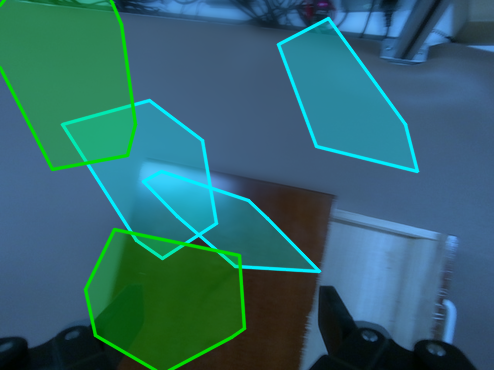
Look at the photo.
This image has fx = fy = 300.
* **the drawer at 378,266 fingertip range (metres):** 0.32
